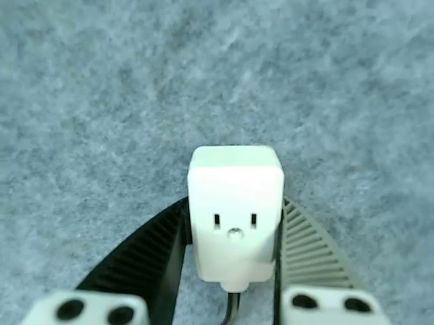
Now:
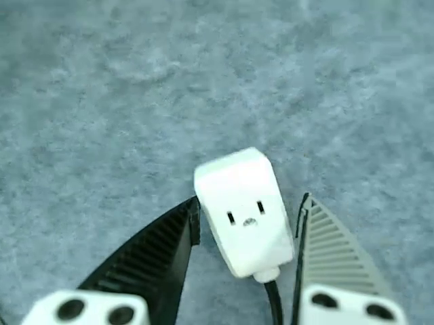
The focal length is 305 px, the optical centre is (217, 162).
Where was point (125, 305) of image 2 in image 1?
on the gripper
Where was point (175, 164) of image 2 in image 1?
[56, 136]
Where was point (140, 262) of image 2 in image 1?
on the gripper
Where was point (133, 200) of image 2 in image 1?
[25, 183]
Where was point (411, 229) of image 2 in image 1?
[360, 172]
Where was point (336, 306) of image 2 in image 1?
on the gripper
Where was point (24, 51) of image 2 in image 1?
out of view
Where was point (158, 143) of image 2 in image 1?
[25, 113]
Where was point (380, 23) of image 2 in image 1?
out of view
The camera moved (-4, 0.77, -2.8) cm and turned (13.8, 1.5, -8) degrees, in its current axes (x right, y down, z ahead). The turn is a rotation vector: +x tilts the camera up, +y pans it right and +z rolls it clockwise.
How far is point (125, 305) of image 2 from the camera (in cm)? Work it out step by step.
Same point in image 1: it moves with the camera, so can't triangulate
Depth by eye ~ 7.2 cm
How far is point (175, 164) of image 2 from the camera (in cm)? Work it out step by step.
Same point in image 1: (56, 136)
Lens distortion: small
Corrected for the turn = (56, 136) rotated by (-13.8, -1.5, 8) degrees = (46, 187)
Shift in x = 46 - 175 = -129 px
Pixels from centre = 46 - 217 = -171 px
Depth = (focal length * move right - pixels from centre * move ahead) / shift = (305 * (-4) - (-171) * (-2.8)) / (-129) = (-1220 - 478.8) / (-129) = -1698.8 / (-129) = 13.2 cm
